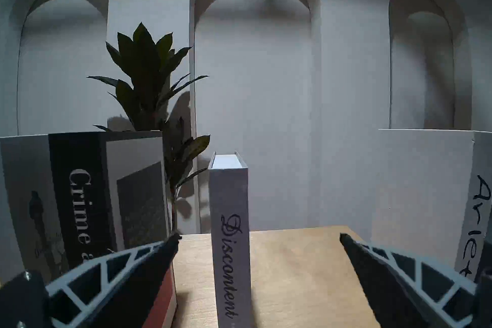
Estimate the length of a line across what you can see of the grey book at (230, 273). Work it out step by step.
Actual span ≈ 2.9 cm
Endpoints: (214, 274), (250, 273)
Span in the image = √((250 − 214)² + (274 − 273)²) = 36 px
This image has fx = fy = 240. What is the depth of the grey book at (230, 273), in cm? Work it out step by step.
Distance from the camera = focal length × actual span ÷ span in the image = 240 × 2.9 ÷ 36 = 19.3 cm
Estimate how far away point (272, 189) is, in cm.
175.3
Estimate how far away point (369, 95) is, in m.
1.556
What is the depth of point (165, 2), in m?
1.288
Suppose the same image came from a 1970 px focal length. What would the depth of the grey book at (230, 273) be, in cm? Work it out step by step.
Distance from the camera = focal length × actual span ÷ span in the image = 1970 × 2.9 ÷ 36 = 158.7 cm
